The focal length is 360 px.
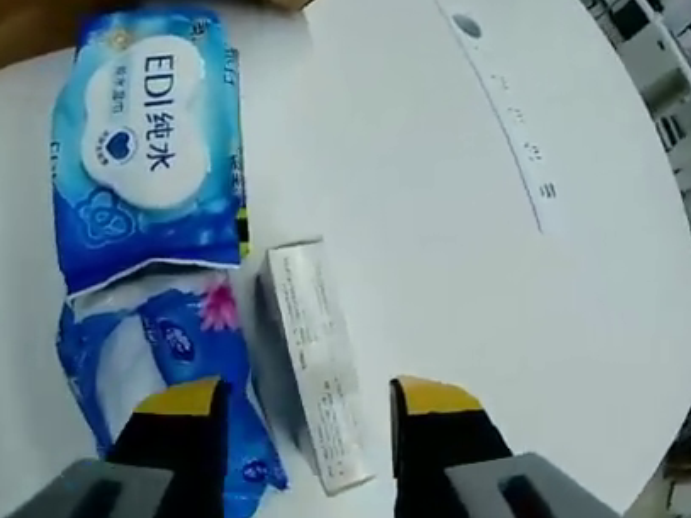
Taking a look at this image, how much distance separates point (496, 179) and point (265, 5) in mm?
257

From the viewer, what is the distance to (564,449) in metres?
0.27

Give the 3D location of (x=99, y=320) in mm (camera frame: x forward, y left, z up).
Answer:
(133, 110, -31)

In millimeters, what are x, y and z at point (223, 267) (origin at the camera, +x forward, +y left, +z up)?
(169, 60, -5)

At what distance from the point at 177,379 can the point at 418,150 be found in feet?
0.76

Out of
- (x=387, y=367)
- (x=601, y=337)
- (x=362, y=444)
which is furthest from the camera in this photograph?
(x=601, y=337)

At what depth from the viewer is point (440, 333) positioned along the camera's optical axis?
0.796ft

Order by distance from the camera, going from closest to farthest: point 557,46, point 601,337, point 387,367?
point 387,367, point 601,337, point 557,46

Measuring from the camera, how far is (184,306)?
0.15 metres

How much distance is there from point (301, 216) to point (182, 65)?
0.12m

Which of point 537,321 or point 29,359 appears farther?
point 537,321

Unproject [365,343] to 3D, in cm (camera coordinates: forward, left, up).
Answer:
(22.3, -1.3, -5.4)

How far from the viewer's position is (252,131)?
226 mm

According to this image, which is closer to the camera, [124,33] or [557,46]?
[124,33]

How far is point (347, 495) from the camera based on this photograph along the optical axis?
19.9cm

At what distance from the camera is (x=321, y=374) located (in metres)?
0.15

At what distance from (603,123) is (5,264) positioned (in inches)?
27.40

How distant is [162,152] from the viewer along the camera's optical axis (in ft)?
0.54

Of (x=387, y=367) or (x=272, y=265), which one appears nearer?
(x=272, y=265)

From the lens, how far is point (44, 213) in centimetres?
16.8

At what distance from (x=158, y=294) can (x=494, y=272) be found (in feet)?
0.78

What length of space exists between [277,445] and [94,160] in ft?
0.64

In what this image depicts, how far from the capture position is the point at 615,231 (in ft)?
1.17
